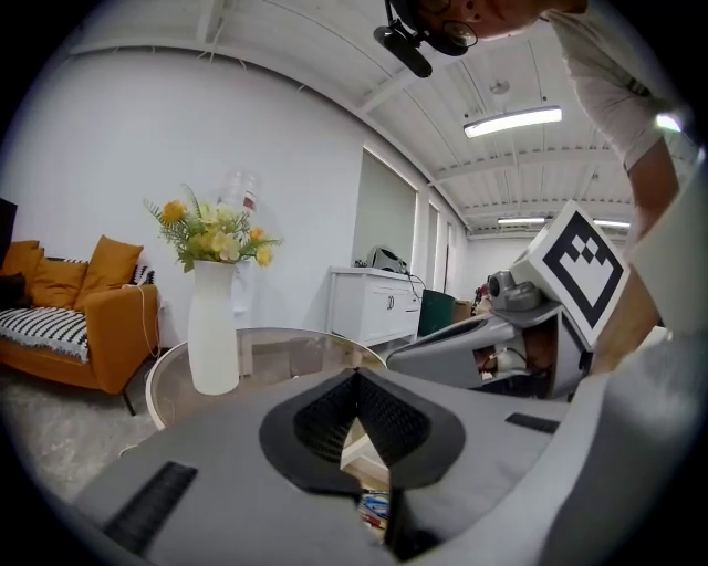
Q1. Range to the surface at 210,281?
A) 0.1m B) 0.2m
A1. B)

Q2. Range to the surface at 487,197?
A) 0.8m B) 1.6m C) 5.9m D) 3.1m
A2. D)

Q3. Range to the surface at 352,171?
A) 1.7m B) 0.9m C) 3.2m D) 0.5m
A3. A)

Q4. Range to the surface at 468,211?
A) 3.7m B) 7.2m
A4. A)

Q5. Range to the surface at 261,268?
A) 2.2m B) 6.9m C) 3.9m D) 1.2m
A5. D)

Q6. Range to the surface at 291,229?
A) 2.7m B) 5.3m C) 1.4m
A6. C)

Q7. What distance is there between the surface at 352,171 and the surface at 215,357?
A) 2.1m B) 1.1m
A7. A)

